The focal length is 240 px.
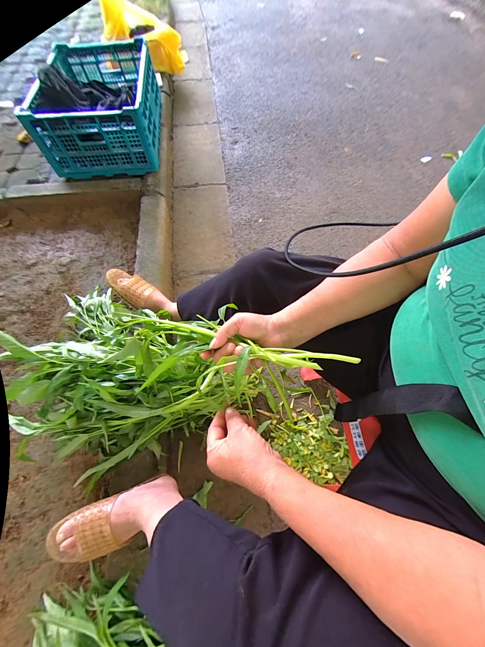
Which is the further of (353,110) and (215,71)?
(215,71)

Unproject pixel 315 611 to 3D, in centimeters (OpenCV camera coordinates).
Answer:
(6.1, 24.0, 19.8)

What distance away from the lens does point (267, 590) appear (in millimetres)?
217

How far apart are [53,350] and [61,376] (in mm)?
93

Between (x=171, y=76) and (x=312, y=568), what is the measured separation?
2.325m

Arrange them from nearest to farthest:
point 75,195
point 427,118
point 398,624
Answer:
point 398,624 < point 75,195 < point 427,118

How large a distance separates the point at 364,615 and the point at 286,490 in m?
0.101

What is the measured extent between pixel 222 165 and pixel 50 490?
1.445 meters

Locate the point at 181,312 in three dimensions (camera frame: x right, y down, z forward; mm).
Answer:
(-161, -29, 629)

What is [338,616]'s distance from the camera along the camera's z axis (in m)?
0.195

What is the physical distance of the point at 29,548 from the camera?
0.566 meters

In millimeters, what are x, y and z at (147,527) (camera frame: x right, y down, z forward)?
(-167, 358, 419)

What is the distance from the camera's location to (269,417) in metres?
0.698

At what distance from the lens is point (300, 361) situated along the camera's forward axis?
0.294 metres

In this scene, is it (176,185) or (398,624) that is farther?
(176,185)

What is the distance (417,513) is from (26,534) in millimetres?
842

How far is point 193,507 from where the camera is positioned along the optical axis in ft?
1.269

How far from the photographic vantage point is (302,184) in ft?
3.765

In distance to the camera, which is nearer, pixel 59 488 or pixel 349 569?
pixel 349 569

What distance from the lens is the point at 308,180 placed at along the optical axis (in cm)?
115.8

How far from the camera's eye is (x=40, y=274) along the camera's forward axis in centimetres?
86.9

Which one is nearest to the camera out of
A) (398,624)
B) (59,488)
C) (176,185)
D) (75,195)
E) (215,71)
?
(398,624)

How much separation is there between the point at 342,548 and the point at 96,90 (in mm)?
1595
